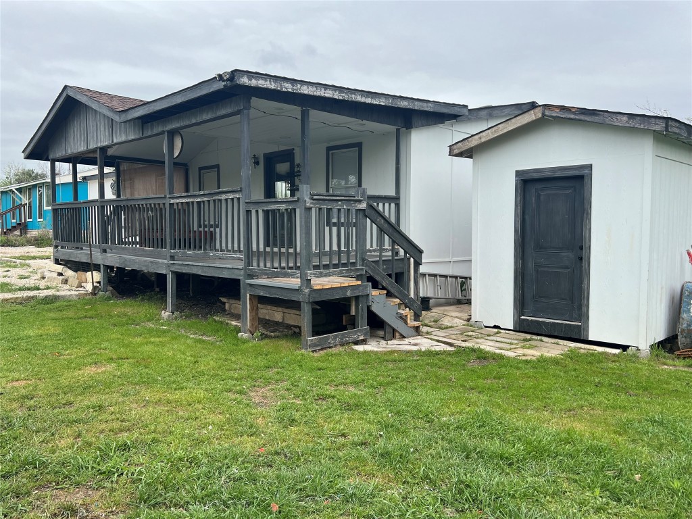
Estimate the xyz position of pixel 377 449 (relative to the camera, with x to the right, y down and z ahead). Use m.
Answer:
(0.19, 1.14, 3.21)

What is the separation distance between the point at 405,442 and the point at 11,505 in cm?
211

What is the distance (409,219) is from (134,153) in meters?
7.02

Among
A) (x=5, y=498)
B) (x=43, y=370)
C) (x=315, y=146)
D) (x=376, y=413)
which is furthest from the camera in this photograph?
(x=315, y=146)

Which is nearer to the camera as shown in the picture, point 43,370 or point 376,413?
point 376,413

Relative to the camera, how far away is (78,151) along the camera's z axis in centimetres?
1133

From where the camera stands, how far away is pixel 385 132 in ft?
30.1

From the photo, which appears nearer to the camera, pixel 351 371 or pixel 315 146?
pixel 351 371

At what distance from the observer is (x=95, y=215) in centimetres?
1065

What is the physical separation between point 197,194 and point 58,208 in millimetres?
6197

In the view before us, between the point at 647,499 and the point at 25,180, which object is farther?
the point at 25,180

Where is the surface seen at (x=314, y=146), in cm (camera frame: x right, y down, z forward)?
(-62, -223, 1051)

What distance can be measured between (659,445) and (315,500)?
2225 mm

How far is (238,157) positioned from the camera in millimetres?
11625

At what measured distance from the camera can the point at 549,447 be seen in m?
3.24

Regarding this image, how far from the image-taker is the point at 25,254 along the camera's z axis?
1888cm

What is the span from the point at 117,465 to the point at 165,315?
5.47 m

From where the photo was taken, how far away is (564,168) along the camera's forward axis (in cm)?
668

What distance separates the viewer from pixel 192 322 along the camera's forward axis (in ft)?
25.6

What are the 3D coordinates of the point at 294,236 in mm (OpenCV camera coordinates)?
(-590, -266, 6090)

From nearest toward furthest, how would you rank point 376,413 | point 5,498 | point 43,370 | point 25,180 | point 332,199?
point 5,498, point 376,413, point 43,370, point 332,199, point 25,180

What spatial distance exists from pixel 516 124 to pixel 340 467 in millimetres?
5369

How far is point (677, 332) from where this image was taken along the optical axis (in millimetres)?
6559
